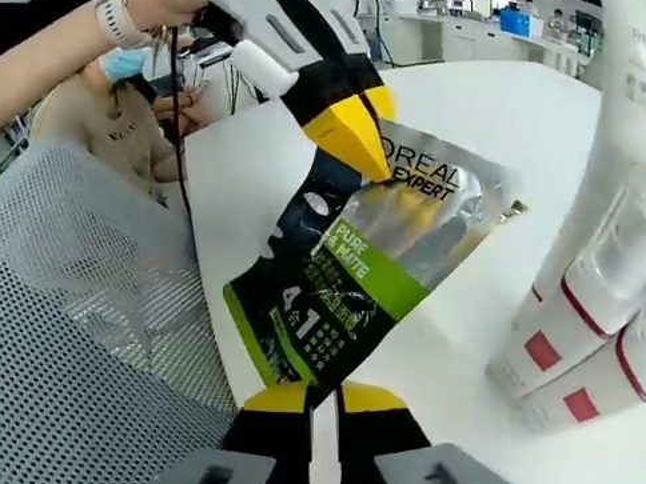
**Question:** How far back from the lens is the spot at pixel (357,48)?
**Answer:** 0.124 metres.

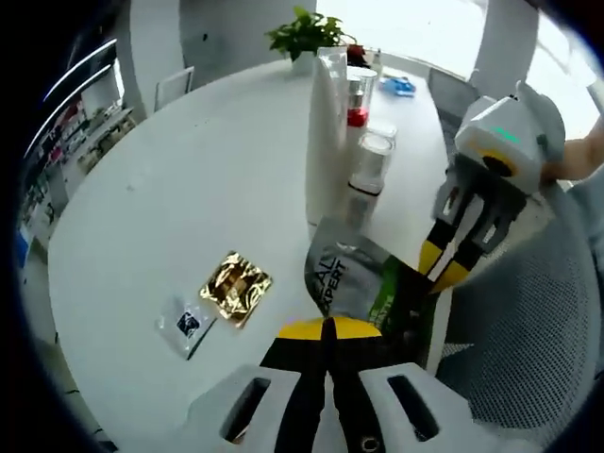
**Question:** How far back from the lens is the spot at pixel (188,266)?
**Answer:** 0.195 metres.

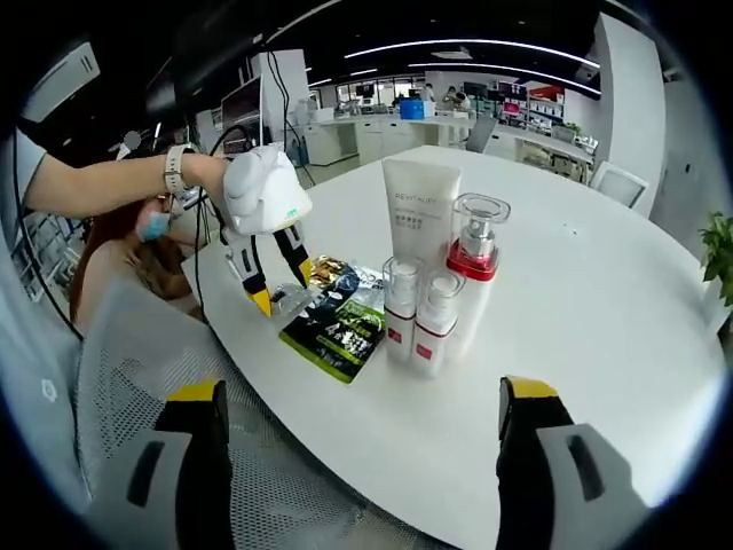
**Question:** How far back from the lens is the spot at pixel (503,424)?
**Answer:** 0.071 metres.

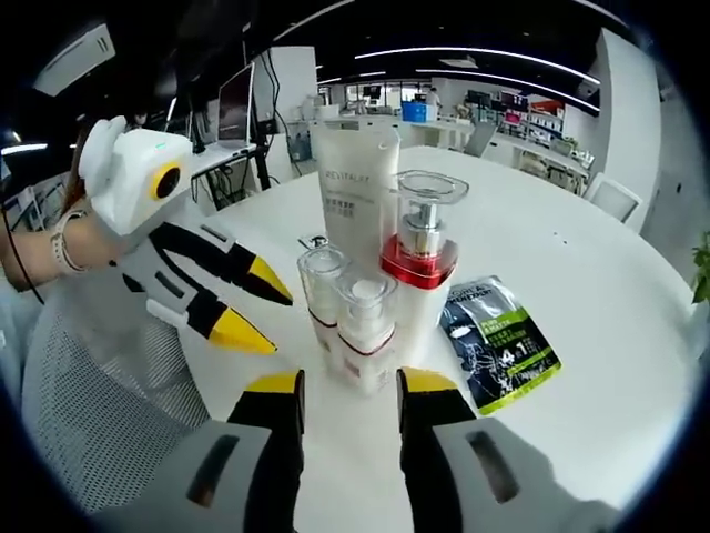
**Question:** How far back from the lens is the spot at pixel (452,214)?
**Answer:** 0.421 metres.

